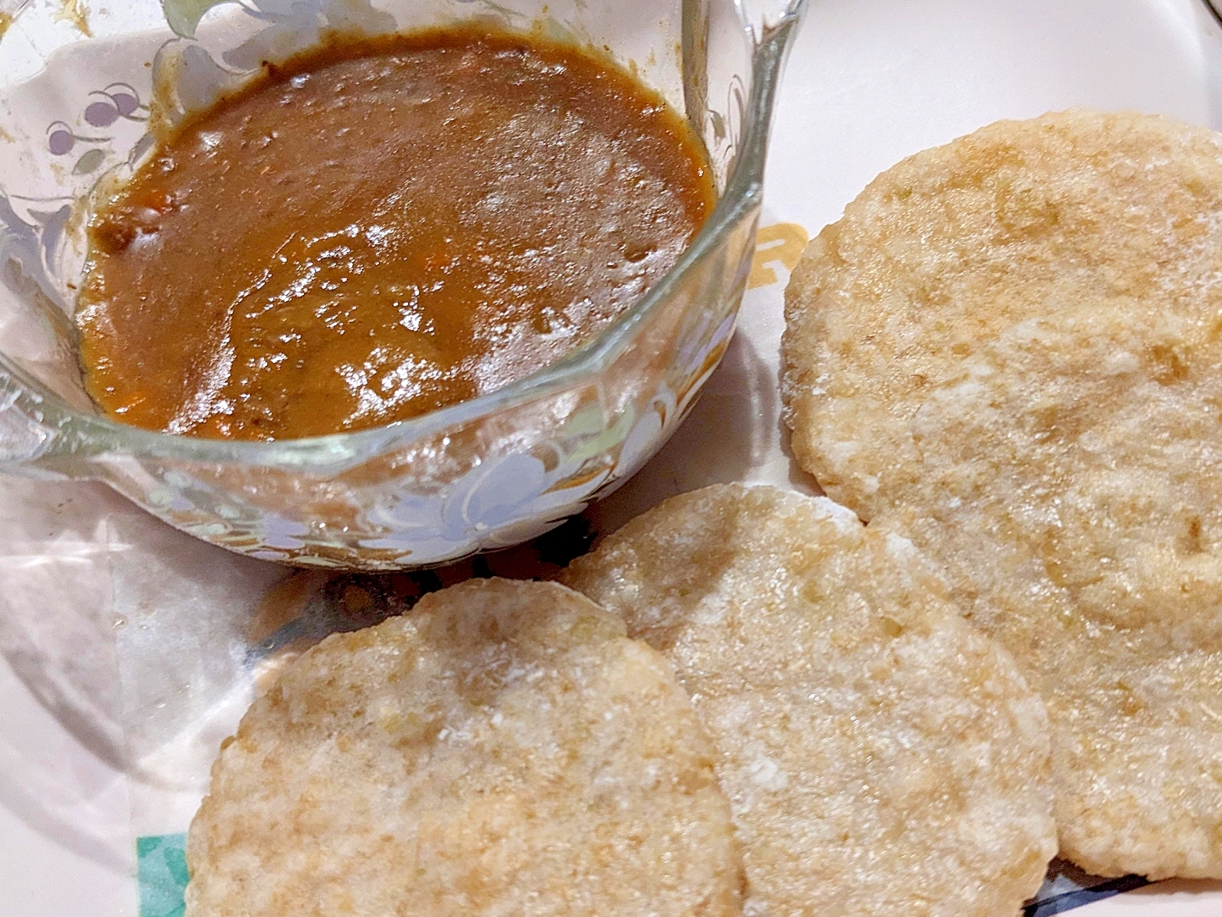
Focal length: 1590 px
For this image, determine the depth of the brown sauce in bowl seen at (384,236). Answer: Around 22.2 cm.
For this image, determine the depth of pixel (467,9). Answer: Around 24.7 cm.
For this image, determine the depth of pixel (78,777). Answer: Around 21.0 cm.
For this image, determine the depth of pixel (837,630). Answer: Around 20.1 cm.
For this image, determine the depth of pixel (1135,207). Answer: Around 22.1 cm.
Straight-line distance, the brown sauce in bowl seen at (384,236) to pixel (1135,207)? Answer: Around 10.4 cm.
